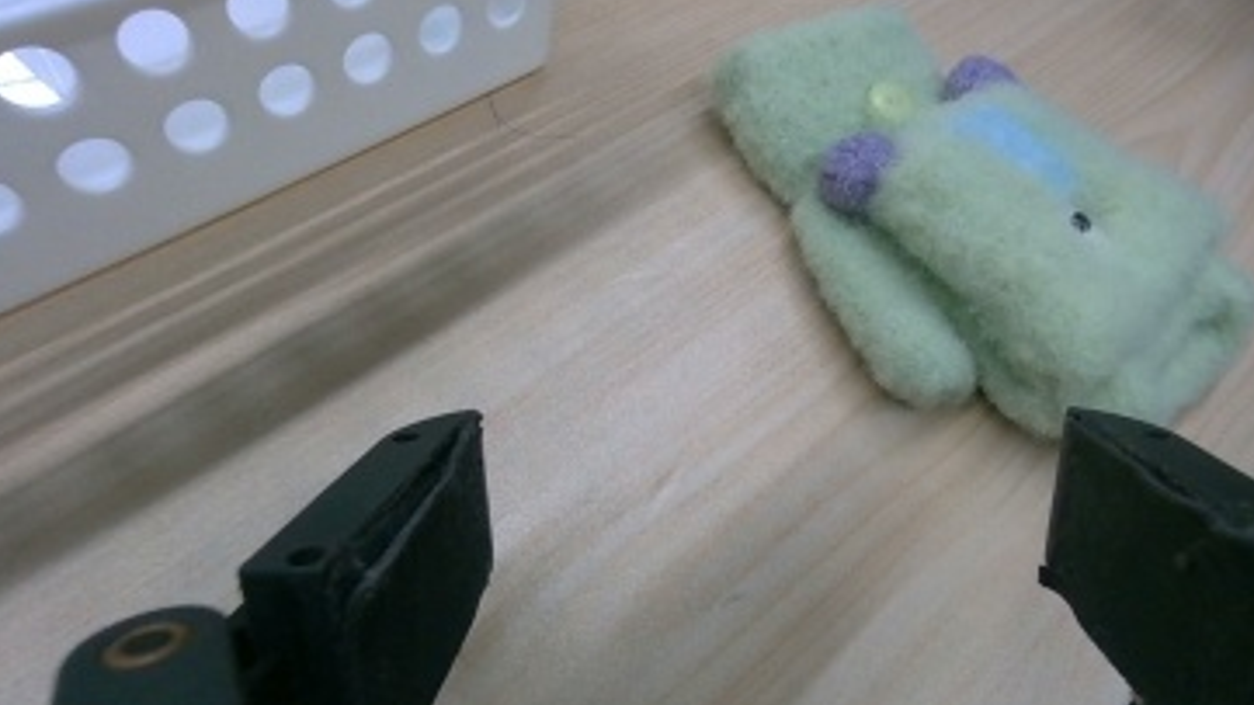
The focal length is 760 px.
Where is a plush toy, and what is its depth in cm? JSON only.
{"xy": [1026, 279], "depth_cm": 13.0}
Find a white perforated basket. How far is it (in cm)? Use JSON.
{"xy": [171, 92], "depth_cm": 10.8}
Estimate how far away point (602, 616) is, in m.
0.115
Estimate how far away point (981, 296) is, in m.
0.133
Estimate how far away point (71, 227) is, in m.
0.113
